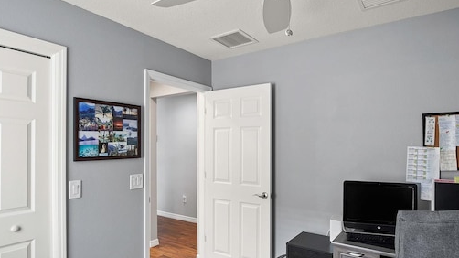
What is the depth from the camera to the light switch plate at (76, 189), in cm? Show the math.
Edges: (75, 180), (75, 199)
Physical size parallel to the image plane ≈ 14.5 cm
Size in the image = 199 − 180 = 19 px
Focal length ≈ 280 px
Distance = focal length × physical size / size in the image = 280 × 14.5 / 19 = 213.7 cm
